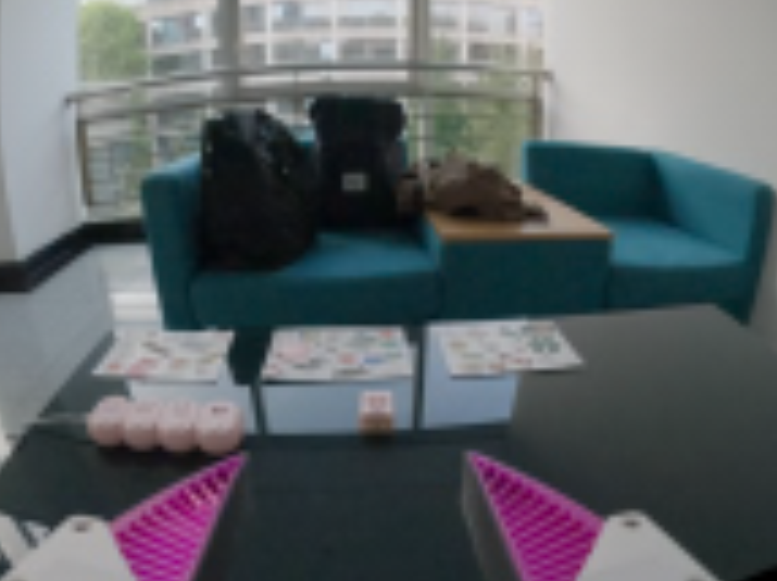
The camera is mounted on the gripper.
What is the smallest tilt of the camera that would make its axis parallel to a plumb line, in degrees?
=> 67
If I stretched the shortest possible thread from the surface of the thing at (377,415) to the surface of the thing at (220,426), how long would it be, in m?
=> 0.135
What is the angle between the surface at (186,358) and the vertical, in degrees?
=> 90
